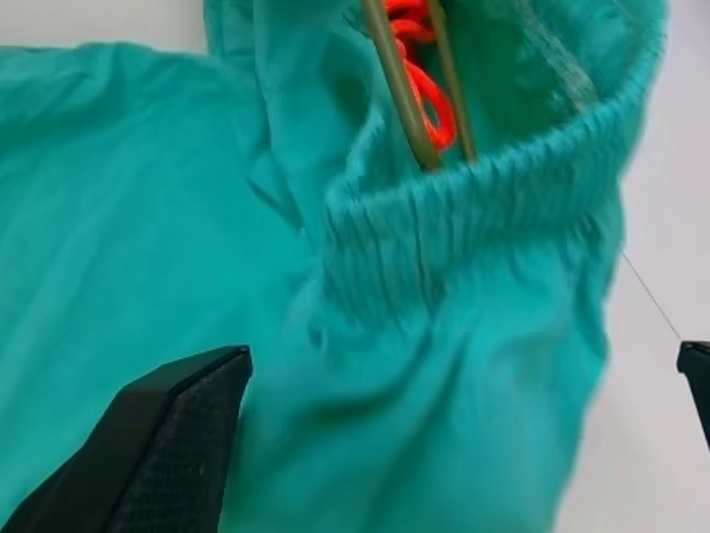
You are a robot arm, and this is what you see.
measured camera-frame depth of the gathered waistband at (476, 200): 10.2 centimeters
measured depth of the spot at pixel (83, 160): 24.0 centimeters
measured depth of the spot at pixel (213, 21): 27.0 centimeters
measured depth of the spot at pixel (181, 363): 9.3 centimeters
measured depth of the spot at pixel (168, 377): 8.4 centimeters
